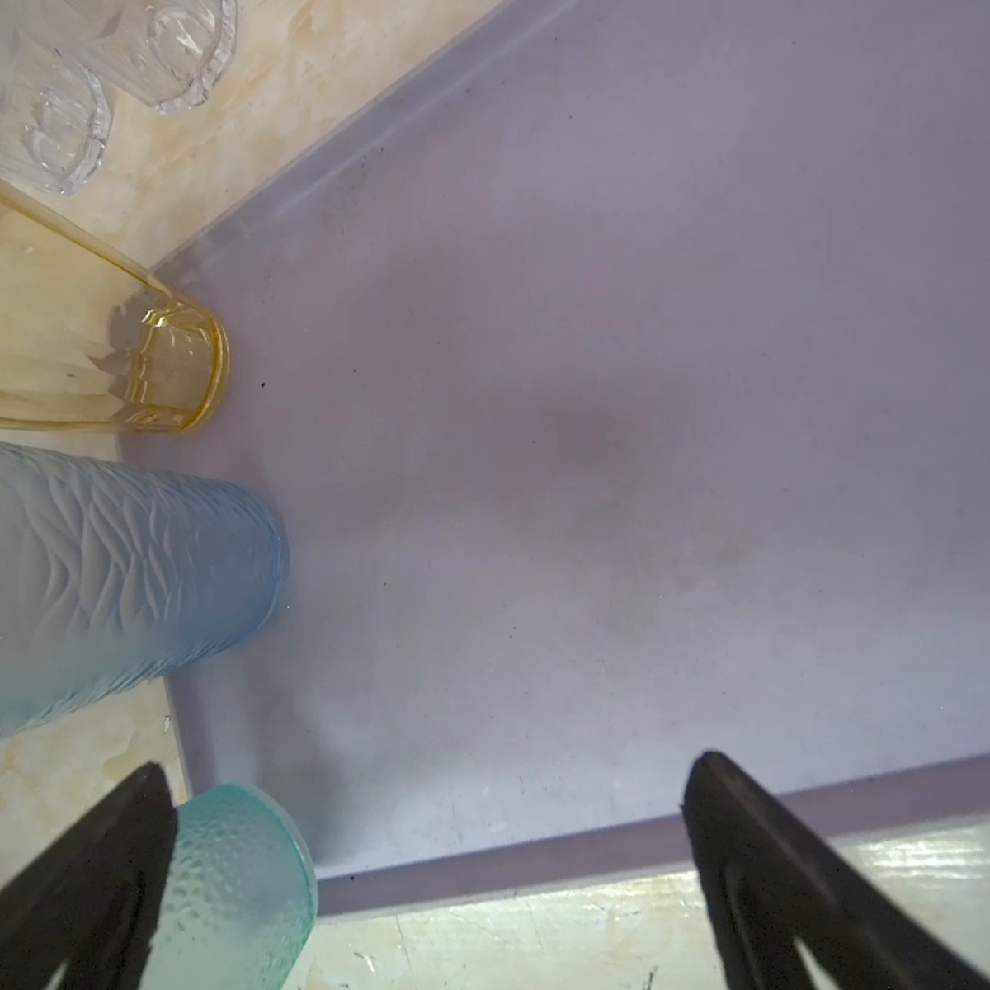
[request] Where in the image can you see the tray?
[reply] <688, 386>
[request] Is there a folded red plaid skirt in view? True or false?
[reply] false
